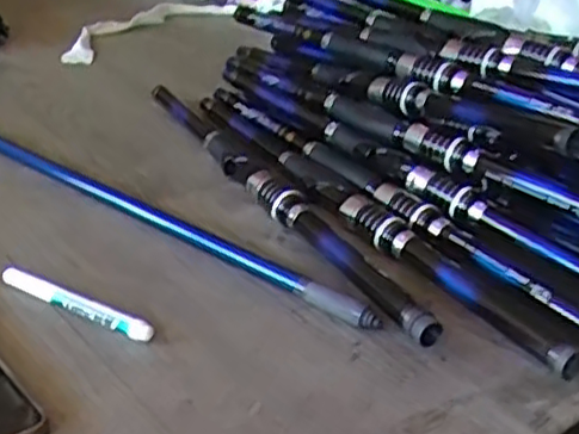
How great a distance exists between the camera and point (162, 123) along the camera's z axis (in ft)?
2.549

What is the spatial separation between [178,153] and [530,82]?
317mm

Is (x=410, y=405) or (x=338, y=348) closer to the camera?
(x=410, y=405)

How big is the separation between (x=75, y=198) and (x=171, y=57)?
430 millimetres

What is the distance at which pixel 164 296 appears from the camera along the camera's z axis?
0.506 meters

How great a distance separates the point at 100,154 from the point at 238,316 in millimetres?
296

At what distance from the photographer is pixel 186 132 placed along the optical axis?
0.757 m

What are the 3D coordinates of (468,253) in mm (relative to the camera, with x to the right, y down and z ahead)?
(125, 25, 540)

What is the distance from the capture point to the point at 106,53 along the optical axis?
104.4 centimetres

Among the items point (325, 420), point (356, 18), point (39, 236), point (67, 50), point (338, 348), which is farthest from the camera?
point (67, 50)

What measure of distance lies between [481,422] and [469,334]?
0.079 m

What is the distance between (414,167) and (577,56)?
19.0 cm

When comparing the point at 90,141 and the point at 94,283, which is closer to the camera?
the point at 94,283

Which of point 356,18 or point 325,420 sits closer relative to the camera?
point 325,420

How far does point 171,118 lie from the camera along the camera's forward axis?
0.789 metres

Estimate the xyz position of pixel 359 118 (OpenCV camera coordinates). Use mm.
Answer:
(63, -88, 690)

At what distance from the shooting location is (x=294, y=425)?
40.7 centimetres

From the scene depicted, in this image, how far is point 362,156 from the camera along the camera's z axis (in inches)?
26.07

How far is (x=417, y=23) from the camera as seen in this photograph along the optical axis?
76.1 cm

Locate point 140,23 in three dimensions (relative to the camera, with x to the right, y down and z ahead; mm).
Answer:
(-227, -295, 1179)

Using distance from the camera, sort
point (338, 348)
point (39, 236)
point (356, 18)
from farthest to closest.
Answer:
point (356, 18) → point (39, 236) → point (338, 348)

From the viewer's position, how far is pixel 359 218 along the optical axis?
593mm
